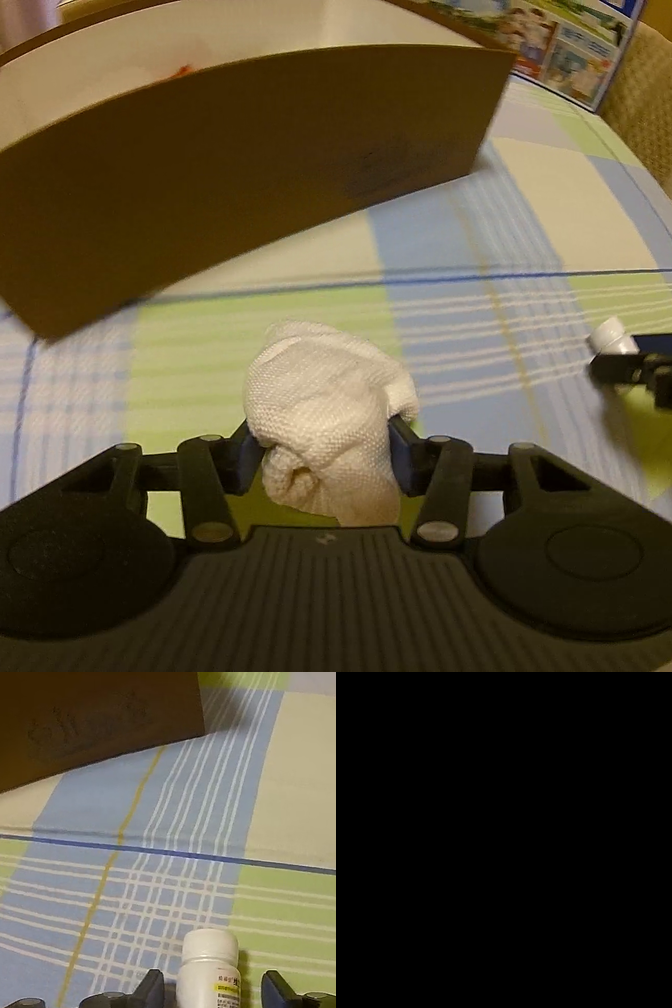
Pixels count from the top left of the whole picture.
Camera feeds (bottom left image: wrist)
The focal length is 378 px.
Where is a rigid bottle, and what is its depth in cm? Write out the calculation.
Position in the image: (208, 997)
Endpoints: (176, 986), (241, 988)
Size in the image = √((241 - 176)² + (988 - 986)²) = 65 px
Real size ≈ 2.4 cm
Depth = focal length × real size / size in the image = 378 × 2.4 / 65 = 14.0 cm
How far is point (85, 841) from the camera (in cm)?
22.9
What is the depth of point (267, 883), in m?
0.200
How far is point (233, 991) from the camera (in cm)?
13.4
